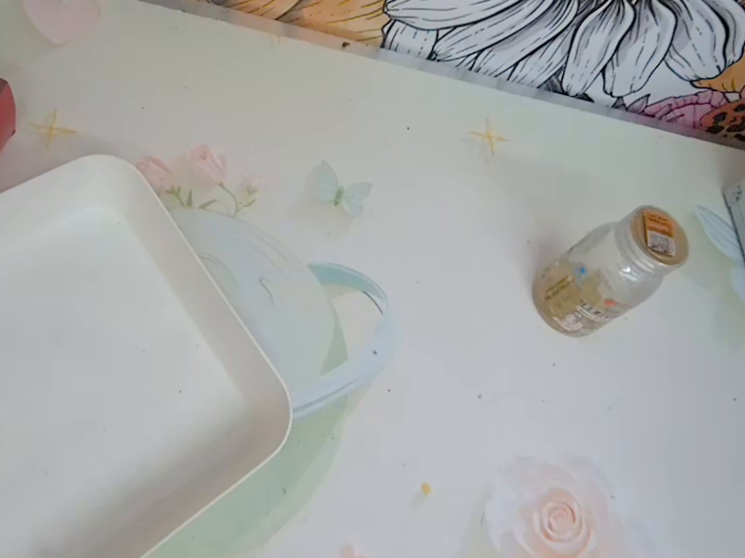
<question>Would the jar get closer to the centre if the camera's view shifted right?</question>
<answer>Yes.</answer>
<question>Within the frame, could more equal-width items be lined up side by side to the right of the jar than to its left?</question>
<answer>No.</answer>
